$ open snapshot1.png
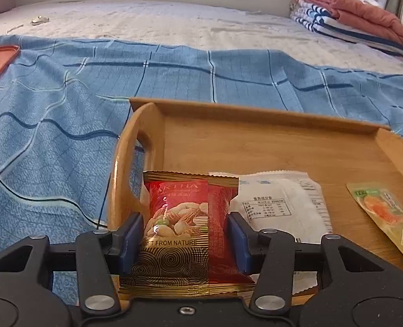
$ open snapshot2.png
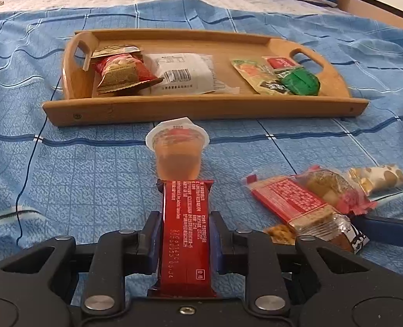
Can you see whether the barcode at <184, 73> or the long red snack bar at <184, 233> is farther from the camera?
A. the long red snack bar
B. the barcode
B
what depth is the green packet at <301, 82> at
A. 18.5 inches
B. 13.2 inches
B
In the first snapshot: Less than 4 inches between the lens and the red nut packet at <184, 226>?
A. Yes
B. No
B
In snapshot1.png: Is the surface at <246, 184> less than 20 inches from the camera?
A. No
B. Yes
B
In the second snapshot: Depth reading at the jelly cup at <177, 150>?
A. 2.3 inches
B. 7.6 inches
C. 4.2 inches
B
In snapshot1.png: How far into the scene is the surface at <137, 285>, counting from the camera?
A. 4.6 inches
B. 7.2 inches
A
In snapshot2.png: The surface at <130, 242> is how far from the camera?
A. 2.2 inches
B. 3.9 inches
B
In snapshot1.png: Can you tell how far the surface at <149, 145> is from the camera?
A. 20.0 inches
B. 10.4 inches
B
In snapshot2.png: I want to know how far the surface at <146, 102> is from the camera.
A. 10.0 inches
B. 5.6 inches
A
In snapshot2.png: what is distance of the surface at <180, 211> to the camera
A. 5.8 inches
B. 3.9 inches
A
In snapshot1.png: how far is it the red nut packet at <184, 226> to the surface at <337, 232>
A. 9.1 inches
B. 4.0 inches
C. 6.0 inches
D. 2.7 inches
C
